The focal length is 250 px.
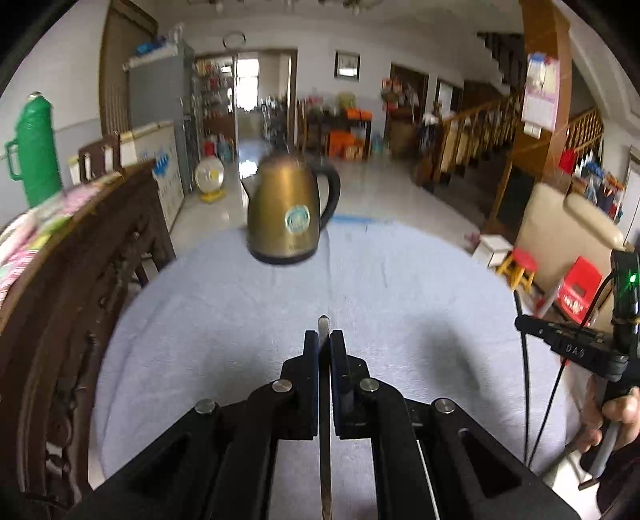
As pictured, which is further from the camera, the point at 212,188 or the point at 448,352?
the point at 212,188

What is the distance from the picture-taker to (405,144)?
4.044 metres

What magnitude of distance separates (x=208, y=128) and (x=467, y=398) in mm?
4647

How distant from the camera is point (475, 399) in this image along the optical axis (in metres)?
0.286

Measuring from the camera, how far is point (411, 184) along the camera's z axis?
9.901 ft

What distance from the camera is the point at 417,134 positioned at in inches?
100.62

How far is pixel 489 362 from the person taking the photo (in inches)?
13.25

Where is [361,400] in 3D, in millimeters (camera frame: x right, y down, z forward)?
(15, 44, 77)

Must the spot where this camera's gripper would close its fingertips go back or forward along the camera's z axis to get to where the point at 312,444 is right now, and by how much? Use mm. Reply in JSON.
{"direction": "forward", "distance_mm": 118}

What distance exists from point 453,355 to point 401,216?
199.8 cm

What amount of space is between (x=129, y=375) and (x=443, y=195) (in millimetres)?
3183

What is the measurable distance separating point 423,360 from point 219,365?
0.314 m

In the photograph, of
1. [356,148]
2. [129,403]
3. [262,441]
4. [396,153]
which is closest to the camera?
[262,441]

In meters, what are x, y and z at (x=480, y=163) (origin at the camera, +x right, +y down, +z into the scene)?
(2.257, -1.562, 2.631)

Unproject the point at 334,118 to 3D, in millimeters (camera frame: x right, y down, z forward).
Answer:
(245, -2516, 3373)

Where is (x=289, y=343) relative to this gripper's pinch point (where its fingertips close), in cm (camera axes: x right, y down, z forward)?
(-4.6, 7.1, 23.6)

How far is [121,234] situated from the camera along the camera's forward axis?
39.5 centimetres

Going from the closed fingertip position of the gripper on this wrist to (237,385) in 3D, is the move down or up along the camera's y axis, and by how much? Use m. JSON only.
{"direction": "down", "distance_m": 0.119}

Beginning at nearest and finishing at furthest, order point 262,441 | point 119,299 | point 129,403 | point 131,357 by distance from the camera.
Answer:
point 262,441
point 129,403
point 131,357
point 119,299

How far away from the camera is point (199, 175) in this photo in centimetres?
205.6

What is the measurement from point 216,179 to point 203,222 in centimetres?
56.7

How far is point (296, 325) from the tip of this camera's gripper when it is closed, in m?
0.272

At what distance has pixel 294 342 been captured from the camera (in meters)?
0.369

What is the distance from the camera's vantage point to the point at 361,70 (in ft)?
10.968

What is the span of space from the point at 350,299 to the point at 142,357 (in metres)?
0.384

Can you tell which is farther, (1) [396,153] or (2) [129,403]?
(1) [396,153]
